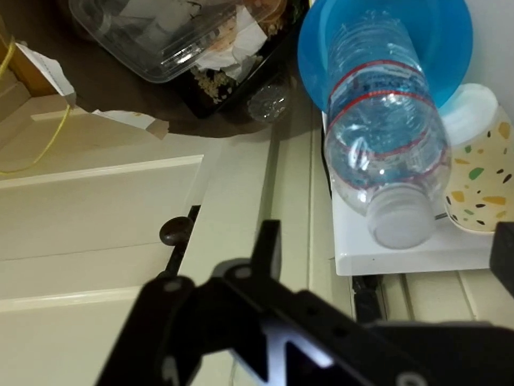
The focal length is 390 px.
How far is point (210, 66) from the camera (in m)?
0.531
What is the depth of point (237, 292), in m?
0.106
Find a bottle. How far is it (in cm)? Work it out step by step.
Position in the image: (387, 151)
Endpoints: (325, 148), (438, 114)
Apparent span = sqrt((438 - 325)**2 + (148 - 114)**2) = 118 px
True span ~ 5.6 cm
Distance from the camera = focal length * true span / apparent span = 390 * 5.6 / 118 = 18.5 cm
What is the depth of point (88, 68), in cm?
45.0
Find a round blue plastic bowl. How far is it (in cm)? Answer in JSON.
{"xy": [437, 20], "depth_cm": 28.8}
